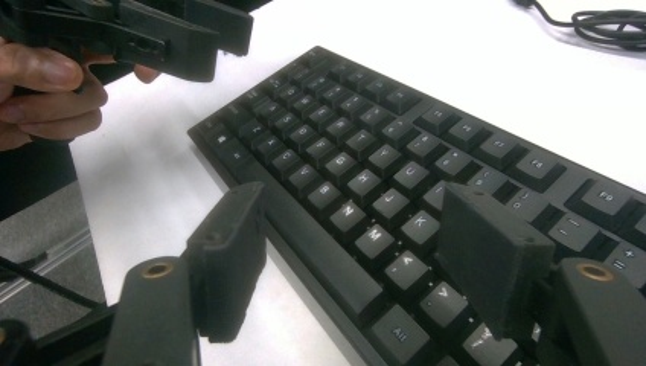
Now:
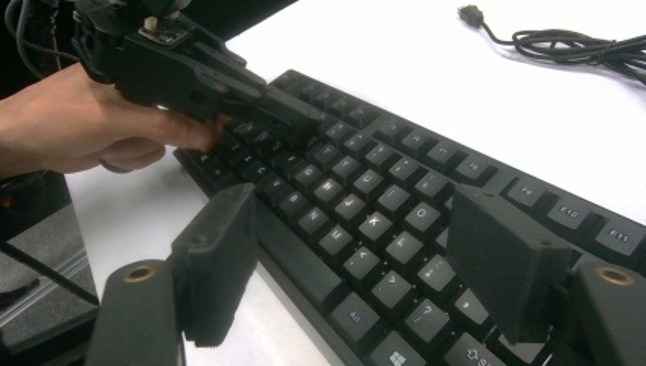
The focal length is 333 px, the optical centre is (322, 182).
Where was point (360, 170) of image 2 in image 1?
[401, 161]
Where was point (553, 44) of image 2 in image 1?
[622, 27]
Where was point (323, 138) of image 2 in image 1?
[357, 123]
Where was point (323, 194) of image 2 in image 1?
[359, 187]
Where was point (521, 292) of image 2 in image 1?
on the gripper
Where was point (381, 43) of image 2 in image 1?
[417, 22]
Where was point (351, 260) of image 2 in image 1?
[393, 265]
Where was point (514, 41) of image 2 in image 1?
[573, 23]
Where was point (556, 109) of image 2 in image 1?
[627, 101]
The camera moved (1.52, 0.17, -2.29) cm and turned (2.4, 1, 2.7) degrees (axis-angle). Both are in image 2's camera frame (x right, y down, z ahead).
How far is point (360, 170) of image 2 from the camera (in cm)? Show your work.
Match in image 1: (401, 161)
Lens distortion: small
Without the rotation = (401, 161) rotated by (-2.4, -1, -2.7) degrees = (394, 171)
Parallax in x = 394 − 360 = 34 px
Pixels from centre = 394 − 322 = 72 px
Depth = (focal length × move right − pixels from centre × move ahead) / parallax = (333 × 1.52 − 72 × (-2.29)) / 34 = (506.16 − (-164.88)) / 34 = 671.04 / 34 = 19.7 cm
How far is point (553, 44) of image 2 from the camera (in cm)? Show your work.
Match in image 1: (622, 27)
Lens distortion: small
Without the rotation = (622, 27) rotated by (-2.4, -1, -2.7) degrees = (599, 33)
Parallax in x = 599 − 553 = 46 px
Pixels from centre = 599 − 322 = 277 px
Depth = (focal length × move right − pixels from centre × move ahead) / parallax = (333 × 1.52 − 277 × (-2.29)) / 46 = (506.16 − (-634.33)) / 46 = 1140.49 / 46 = 24.8 cm
